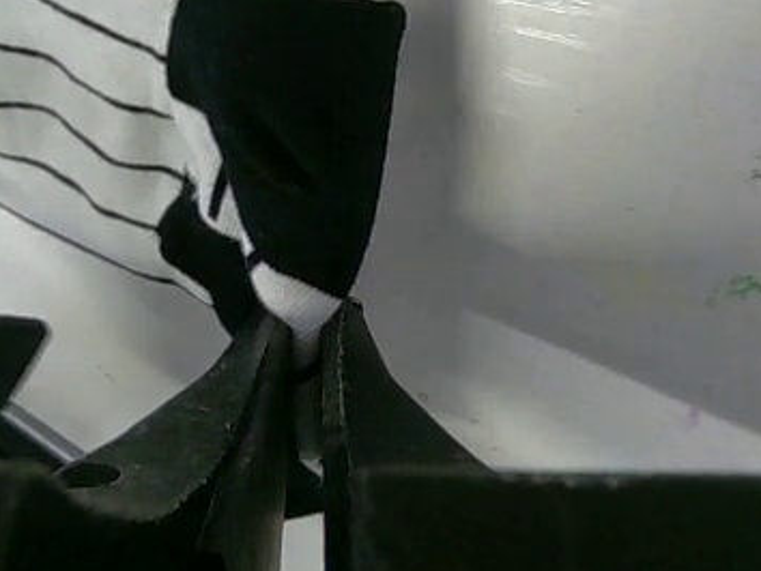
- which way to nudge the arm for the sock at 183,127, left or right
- Looks like left.
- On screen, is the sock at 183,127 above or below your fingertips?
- In the image, the sock at 183,127 is above the fingertips.
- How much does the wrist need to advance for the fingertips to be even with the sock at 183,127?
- I'd say 26 mm.
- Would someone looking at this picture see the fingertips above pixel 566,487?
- Yes.
